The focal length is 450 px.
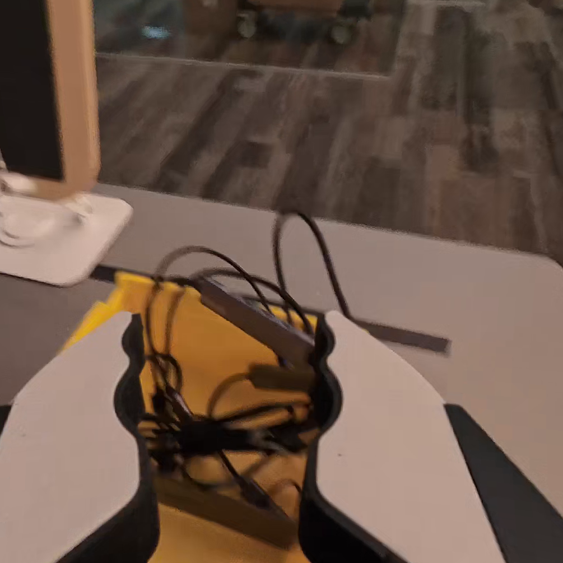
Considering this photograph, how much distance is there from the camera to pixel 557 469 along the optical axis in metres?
0.384

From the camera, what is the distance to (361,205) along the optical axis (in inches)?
73.21

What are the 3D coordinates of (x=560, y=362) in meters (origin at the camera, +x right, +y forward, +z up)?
(0.265, 0.464, -0.086)

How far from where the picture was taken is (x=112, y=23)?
332.2 centimetres

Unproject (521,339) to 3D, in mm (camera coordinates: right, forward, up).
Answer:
(237, 482, -66)

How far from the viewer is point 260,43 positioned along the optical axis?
305.7cm

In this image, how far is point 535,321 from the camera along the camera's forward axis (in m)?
0.500

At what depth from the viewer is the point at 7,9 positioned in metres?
0.355

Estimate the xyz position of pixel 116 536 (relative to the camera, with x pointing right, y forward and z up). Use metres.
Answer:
(-0.025, 0.062, -0.039)

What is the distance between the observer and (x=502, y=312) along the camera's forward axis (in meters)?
0.508

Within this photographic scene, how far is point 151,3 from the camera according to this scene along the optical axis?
143.60 inches

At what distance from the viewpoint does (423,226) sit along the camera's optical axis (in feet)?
5.832
